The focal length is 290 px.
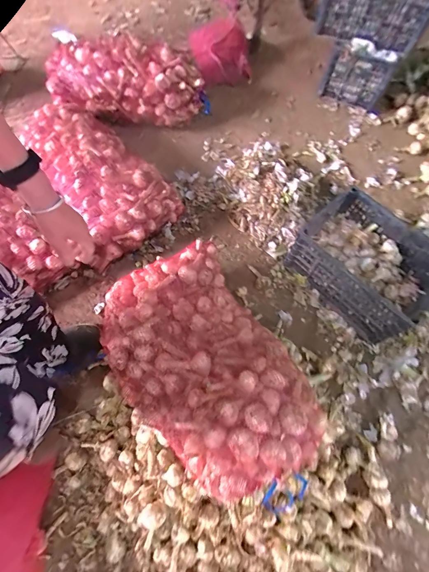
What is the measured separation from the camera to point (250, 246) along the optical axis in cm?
112.7

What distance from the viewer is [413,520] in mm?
775

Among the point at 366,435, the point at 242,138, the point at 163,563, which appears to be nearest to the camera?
the point at 163,563

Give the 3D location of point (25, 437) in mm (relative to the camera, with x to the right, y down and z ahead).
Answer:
(-298, 239, 451)

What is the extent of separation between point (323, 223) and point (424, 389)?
0.624 metres

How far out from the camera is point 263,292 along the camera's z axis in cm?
108.1

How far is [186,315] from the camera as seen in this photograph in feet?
2.596

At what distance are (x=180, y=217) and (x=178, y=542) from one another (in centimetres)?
98.2

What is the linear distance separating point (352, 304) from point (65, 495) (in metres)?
1.043

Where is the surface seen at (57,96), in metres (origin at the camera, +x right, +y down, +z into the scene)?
(-0.565, -0.682, 1.028)

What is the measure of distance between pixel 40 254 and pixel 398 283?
1161 mm

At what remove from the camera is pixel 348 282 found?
896 millimetres

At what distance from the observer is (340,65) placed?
3.320 feet

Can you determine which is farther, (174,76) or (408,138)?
(408,138)

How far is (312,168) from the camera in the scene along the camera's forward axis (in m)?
1.250

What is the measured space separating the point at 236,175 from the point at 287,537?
1.149 m

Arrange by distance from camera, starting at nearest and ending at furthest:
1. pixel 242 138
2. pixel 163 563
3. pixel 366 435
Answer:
pixel 163 563
pixel 366 435
pixel 242 138

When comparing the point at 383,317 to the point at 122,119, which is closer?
the point at 383,317

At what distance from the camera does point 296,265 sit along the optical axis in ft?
3.433

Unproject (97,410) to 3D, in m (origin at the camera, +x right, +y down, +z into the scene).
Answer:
(-0.372, 0.398, 0.909)

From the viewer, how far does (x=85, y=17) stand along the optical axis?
124.8cm

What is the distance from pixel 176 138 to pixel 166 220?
1.460ft

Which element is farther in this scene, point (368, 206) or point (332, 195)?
point (332, 195)
